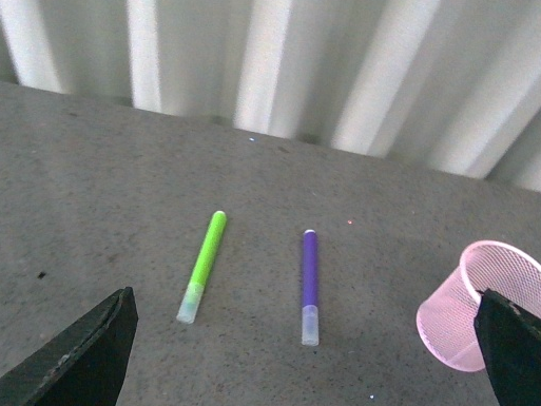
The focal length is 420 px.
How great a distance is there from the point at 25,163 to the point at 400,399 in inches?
18.36

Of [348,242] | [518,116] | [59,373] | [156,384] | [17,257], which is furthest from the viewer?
[518,116]

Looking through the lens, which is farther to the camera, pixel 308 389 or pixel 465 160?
pixel 465 160

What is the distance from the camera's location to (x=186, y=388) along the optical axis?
33.8 centimetres

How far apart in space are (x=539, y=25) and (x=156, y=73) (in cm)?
45.4

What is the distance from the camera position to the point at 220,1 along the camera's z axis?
0.513 meters

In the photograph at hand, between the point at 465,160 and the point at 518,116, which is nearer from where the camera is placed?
the point at 518,116

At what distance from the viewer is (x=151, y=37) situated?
50.5 cm

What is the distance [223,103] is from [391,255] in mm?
321

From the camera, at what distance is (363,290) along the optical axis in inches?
17.51

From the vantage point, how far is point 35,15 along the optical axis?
503 mm

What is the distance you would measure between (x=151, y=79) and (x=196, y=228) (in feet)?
0.734

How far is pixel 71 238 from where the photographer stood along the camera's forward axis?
416mm

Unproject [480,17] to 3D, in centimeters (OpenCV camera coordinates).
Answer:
(24.7, -21.8, 50.3)

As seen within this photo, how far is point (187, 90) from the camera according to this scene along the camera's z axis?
581 mm

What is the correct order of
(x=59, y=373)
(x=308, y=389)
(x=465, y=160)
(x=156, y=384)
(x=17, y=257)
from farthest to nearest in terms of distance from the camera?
(x=465, y=160) → (x=17, y=257) → (x=308, y=389) → (x=156, y=384) → (x=59, y=373)

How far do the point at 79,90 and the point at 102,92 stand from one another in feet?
0.106

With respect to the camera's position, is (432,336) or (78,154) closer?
(432,336)

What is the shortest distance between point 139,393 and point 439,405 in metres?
0.262

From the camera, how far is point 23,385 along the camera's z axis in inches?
2.56

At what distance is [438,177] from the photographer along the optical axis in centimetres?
61.7

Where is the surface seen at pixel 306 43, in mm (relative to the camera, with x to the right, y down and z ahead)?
(43, -191, 513)

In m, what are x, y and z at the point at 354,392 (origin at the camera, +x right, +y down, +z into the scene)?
(0.074, 0.167, 0.364)
